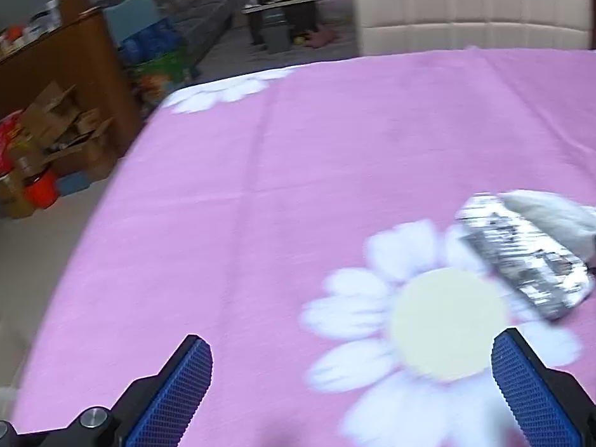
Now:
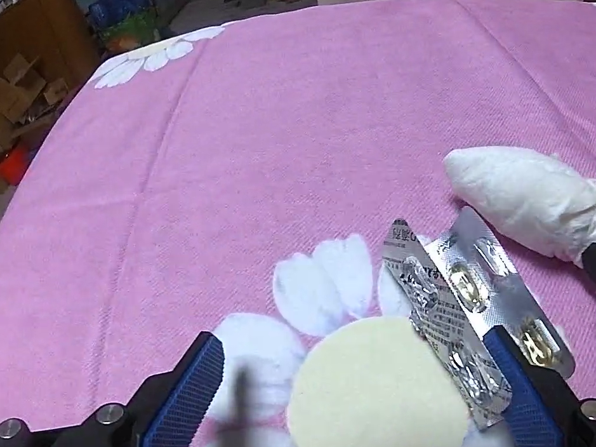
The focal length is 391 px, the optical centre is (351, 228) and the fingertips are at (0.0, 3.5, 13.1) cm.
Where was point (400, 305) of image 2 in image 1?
[467, 259]
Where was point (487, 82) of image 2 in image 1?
[510, 120]
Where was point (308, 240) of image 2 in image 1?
[395, 221]
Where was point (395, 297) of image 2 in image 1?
[460, 255]
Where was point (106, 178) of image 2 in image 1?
[211, 180]
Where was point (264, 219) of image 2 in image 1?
[363, 209]
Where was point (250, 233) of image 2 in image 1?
[353, 218]
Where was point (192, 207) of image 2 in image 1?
[300, 201]
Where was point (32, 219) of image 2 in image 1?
[136, 211]
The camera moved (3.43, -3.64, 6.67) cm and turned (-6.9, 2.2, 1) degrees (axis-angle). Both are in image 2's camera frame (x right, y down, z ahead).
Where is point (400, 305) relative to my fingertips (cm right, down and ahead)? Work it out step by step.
In image 1: (467, 259)
Lens distortion: small
Corrected for the turn = (467, 259) rotated by (6.9, -2.2, -1) degrees = (451, 210)
Disparity in y = 210 - 305 = -95 px
Pixels from centre = 210 - 228 = -18 px
Depth = (focal length · move down - pixels from centre · move ahead) / disparity = (391 · (-3.64) - (-18) · 6.67) / (-95) = (-1423.24 - (-120.06)) / (-95) = -1303.18 / (-95) = 13.7 cm
Right of the camera = (x - centre x) · depth / focal length = (400 - 351) · 13.7 / 391 = 1.7 cm
Down from the camera = (y - centre y) · depth / focal length = (305 - 228) · 13.7 / 391 = 2.7 cm
Offset = (right, down, depth) - fingertips = (1.7, 2.7, 13.7) - (0.0, 3.5, 13.1) = (1.7, -0.8, 0.6) cm
Between the fingers? maybe
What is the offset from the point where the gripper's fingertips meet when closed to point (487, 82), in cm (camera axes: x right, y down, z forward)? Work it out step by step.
In image 1: (510, 120)
Lens distortion: large, but it mostly cancels out here
Corrected for the turn = (510, 120) rotated by (6.9, -2.2, -1) degrees = (497, 67)
Disparity in y = 67 - 82 = -15 px
Pixels from centre = 67 - 228 = -161 px
Depth = (focal length · move down - pixels from centre · move ahead) / disparity = (391 · (-3.64) - (-161) · 6.67) / (-15) = (-1423.24 - (-1073.87)) / (-15) = -349.37 / (-15) = 23.3 cm
Right of the camera ≈ 9.0 cm
Down from the camera ≈ -9.6 cm
Offset = (right, down, depth) - fingertips = (9.0, -9.6, 23.3) - (0.0, 3.5, 13.1) = (9.0, -13.1, 10.2) cm
Between the fingers? no
